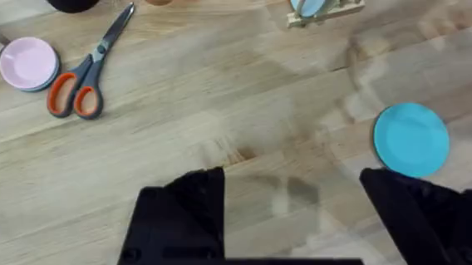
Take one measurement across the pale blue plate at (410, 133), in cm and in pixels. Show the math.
Physical size ≈ 11.4 cm
Opposite edges: (374, 140), (449, 140)
Size in the image = 449 − 374 = 75 px
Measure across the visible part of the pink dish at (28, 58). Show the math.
Physical size ≈ 7.7 cm
Opposite edges: (28, 37), (28, 88)
Size in the image = 88 − 37 = 51 px
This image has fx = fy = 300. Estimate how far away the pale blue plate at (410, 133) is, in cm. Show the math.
Depth = focal length × physical size / size in the image = 300 × 11.4 / 75 = 45.6 cm
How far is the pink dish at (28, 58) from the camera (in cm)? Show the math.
Depth = focal length × physical size / size in the image = 300 × 7.7 / 51 = 45.3 cm
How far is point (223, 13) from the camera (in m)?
0.485
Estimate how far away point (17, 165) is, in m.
0.433
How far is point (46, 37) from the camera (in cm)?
46.7
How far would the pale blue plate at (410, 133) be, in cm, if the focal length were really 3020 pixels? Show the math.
Depth = focal length × physical size / size in the image = 3020 × 11.4 / 75 = 459.0 cm
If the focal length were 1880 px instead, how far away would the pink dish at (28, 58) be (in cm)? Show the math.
Depth = focal length × physical size / size in the image = 1880 × 7.7 / 51 = 283.8 cm
